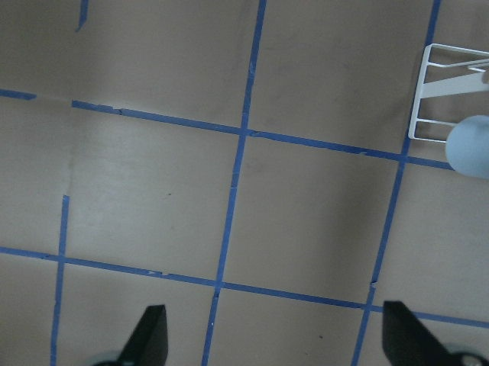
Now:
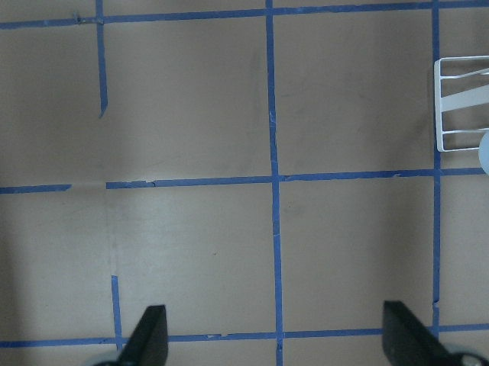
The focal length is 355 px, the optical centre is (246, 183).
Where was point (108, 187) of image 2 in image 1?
[73, 105]
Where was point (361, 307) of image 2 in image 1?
[300, 273]
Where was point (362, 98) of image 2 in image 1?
[346, 68]
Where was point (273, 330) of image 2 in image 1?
[214, 278]
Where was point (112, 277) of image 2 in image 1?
[64, 196]
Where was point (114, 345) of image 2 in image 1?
[55, 263]
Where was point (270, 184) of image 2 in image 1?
[236, 136]
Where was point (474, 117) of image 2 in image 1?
[451, 111]
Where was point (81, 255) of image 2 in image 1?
[36, 169]
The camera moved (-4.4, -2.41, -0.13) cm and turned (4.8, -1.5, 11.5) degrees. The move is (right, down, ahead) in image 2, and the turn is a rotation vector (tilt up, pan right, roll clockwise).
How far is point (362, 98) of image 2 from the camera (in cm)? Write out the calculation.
Same point in image 1: (346, 68)
Lens distortion: small
Corrected for the turn = (346, 68) rotated by (-4.8, 1.5, -11.5) degrees = (332, 81)
Shift in x = 332 - 362 = -30 px
Pixels from centre = 332 - 246 = 86 px
Depth = (focal length * move right - pixels from centre * move ahead) / shift = (355 * (-4.4) - 86 * (-0.13)) / (-30) = (-1562 - (-11.18)) / (-30) = -1550.82 / (-30) = 51.7 cm
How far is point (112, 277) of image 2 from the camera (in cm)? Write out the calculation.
Same point in image 1: (64, 196)
Lens distortion: small
Corrected for the turn = (64, 196) rotated by (-4.8, 1.5, -11.5) degrees = (83, 261)
Shift in x = 83 - 112 = -29 px
Pixels from centre = 83 - 246 = -163 px
Depth = (focal length * move right - pixels from centre * move ahead) / shift = (355 * (-4.4) - (-163) * (-0.13)) / (-29) = (-1562 - 21.19) / (-29) = -1583.19 / (-29) = 54.6 cm
